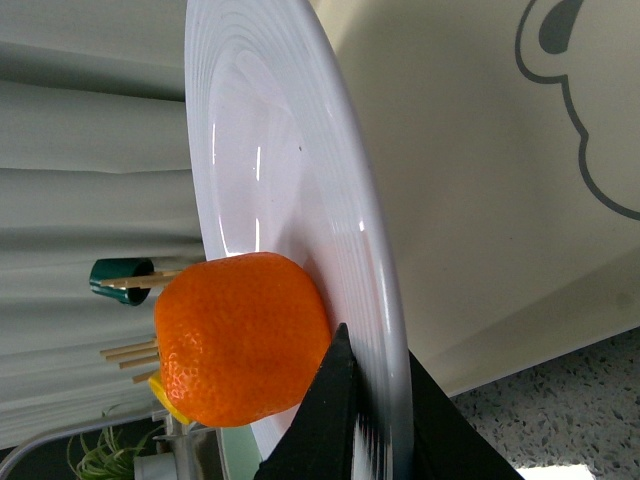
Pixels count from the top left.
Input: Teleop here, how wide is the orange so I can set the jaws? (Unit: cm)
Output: 5.5 centimeters.
